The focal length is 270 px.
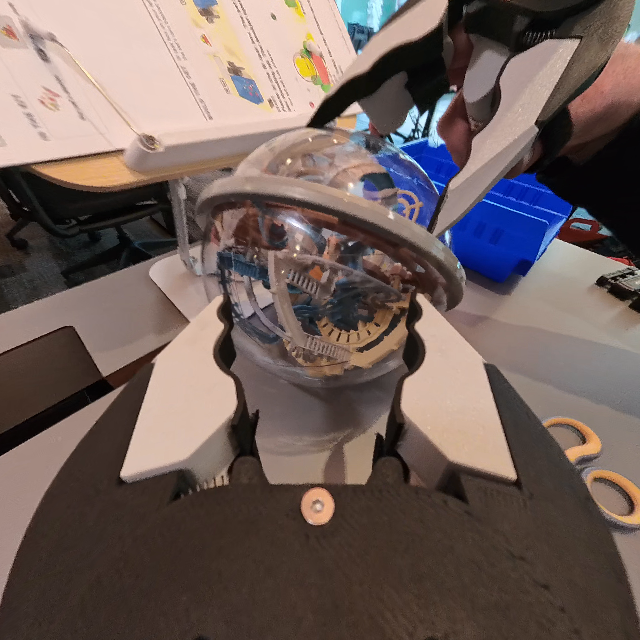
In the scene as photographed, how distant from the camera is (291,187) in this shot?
120 millimetres

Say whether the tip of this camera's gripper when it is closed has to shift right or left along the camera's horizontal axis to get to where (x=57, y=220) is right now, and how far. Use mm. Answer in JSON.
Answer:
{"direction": "left", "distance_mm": 958}

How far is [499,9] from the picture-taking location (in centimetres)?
13.8

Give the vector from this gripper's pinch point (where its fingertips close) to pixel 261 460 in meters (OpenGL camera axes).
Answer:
(-0.048, -0.130, -0.067)

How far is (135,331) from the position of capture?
29.7 cm

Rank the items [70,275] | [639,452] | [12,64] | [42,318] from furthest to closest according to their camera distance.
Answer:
[70,275], [42,318], [639,452], [12,64]

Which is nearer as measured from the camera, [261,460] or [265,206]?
[265,206]

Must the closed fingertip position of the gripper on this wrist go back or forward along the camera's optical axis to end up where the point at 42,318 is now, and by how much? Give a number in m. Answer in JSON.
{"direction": "forward", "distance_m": 0.149}

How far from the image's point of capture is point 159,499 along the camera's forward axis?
5.4cm

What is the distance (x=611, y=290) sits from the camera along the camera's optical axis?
40.3 centimetres

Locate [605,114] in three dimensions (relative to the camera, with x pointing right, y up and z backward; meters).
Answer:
(0.184, 0.132, -0.173)

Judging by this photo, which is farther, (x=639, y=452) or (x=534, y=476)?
(x=639, y=452)

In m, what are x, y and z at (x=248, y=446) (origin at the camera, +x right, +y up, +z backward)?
(-0.059, -0.104, -0.221)

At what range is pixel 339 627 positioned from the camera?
0.121ft

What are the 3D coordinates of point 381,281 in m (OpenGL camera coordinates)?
(0.032, 0.020, -0.140)

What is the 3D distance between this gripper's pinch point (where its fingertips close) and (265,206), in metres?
0.052

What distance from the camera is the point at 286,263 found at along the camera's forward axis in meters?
0.137

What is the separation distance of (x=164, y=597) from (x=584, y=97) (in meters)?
0.283

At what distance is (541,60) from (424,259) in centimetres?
10.7

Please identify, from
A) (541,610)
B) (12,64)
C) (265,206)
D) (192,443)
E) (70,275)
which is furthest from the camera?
(70,275)

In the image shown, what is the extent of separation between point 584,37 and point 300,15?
1.006 feet

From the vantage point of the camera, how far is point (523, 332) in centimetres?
33.7

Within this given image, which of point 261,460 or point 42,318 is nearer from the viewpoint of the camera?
point 261,460

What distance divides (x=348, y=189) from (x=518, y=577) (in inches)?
5.89

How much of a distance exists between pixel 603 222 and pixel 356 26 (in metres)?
6.879

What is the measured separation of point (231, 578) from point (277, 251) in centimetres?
12.0

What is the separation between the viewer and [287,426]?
238mm
